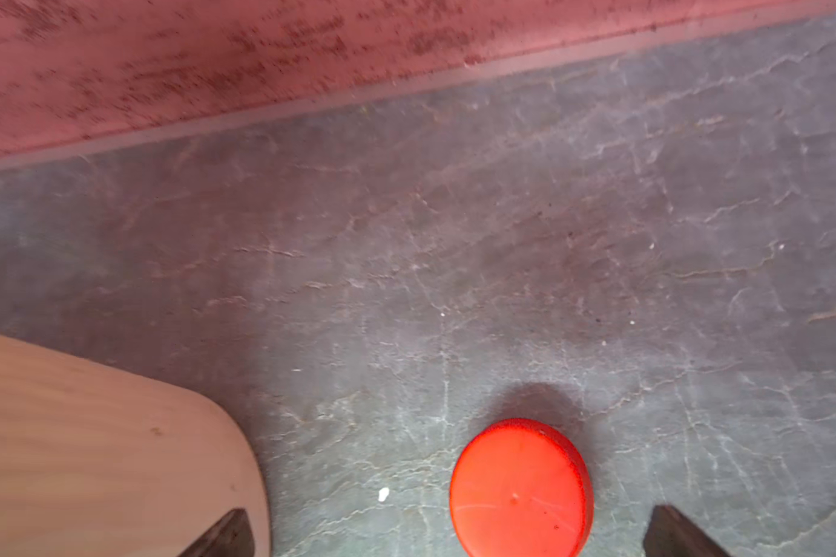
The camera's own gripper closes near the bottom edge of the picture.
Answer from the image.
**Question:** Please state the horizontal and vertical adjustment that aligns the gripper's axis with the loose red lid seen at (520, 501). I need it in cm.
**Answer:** In the end effector's frame, pointing the fingers straight at the loose red lid seen at (520, 501) calls for a shift of 3.4cm right and 7.2cm down.

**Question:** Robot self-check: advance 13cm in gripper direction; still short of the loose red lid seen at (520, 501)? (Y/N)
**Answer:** N

